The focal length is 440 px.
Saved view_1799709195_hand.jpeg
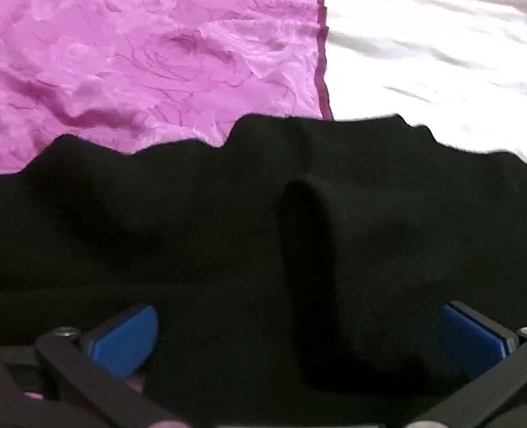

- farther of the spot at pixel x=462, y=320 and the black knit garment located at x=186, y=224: black knit garment located at x=186, y=224
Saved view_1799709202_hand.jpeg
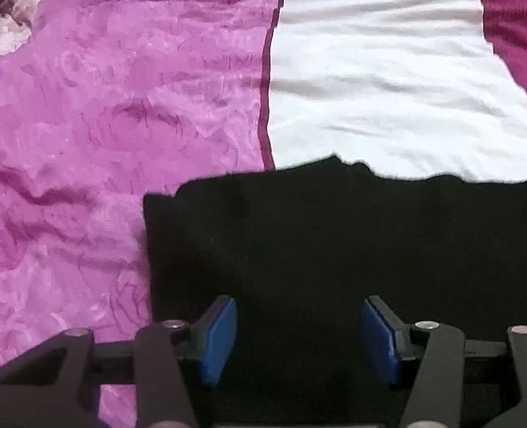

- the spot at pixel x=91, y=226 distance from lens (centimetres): 27
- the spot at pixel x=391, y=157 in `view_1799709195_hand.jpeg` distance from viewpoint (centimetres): 27
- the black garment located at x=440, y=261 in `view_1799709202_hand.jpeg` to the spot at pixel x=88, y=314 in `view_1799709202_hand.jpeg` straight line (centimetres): 20
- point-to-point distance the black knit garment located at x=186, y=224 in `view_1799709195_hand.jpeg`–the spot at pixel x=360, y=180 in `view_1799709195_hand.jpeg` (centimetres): 10
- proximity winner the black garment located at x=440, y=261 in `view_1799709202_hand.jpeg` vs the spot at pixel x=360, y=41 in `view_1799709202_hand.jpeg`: black garment located at x=440, y=261 in `view_1799709202_hand.jpeg`
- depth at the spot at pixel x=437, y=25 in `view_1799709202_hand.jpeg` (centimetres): 53
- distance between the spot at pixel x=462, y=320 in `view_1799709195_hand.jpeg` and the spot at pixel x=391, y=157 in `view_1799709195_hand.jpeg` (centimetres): 16
